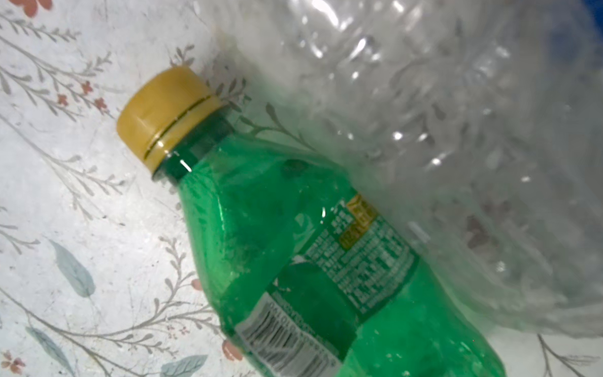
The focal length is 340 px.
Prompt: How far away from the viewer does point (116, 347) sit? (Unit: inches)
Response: approx. 5.7 in

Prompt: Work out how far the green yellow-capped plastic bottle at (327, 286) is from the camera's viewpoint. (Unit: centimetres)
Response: approx. 10.4 cm

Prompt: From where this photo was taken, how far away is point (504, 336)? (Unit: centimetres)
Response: approx. 15.0 cm

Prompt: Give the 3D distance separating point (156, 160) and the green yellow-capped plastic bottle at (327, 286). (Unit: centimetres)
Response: approx. 6.1 cm

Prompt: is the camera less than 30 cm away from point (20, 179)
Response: yes

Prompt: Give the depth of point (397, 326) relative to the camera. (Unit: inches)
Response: approx. 4.2 in

